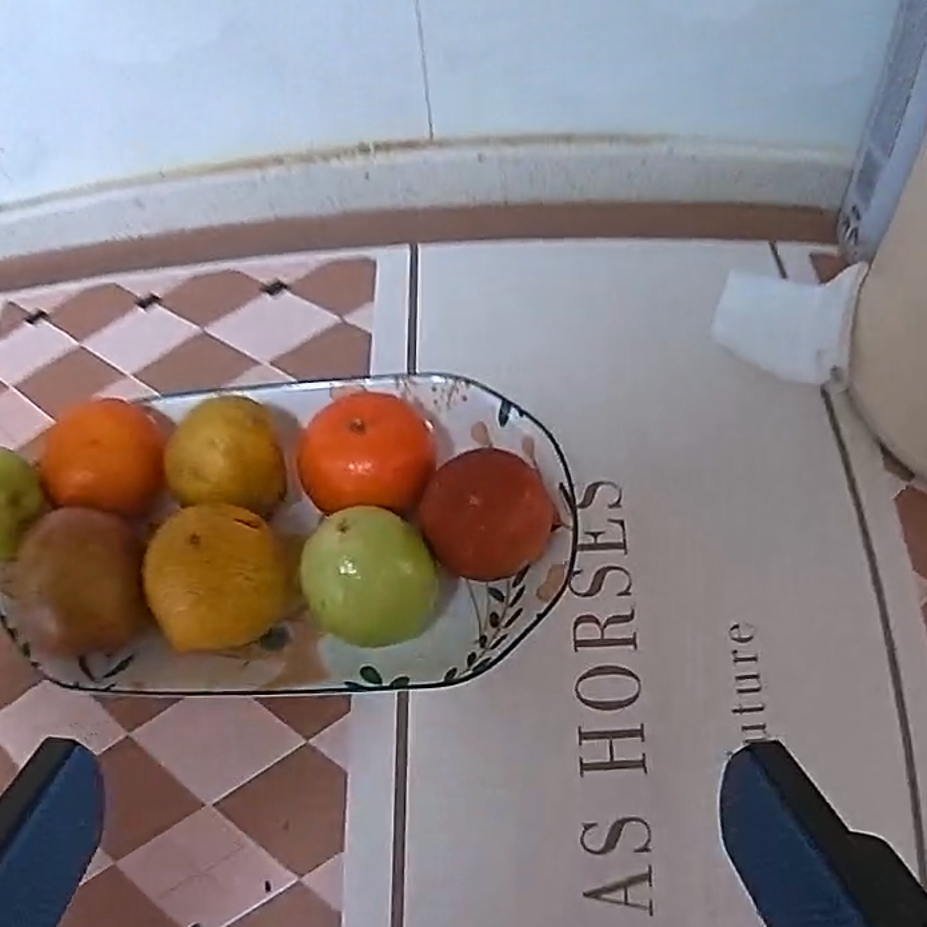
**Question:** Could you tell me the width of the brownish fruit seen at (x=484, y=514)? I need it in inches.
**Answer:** 2.1 inches.

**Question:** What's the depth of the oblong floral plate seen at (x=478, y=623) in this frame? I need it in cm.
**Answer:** 34.6 centimetres.

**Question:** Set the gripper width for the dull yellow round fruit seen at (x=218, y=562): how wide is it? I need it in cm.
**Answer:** 5.9 centimetres.

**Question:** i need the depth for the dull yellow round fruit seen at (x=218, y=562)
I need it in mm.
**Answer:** 313 millimetres.

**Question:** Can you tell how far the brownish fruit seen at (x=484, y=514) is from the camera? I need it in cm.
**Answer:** 32.2 centimetres.

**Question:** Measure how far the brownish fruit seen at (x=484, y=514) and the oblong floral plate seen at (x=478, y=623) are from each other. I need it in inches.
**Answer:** 2.0 inches.

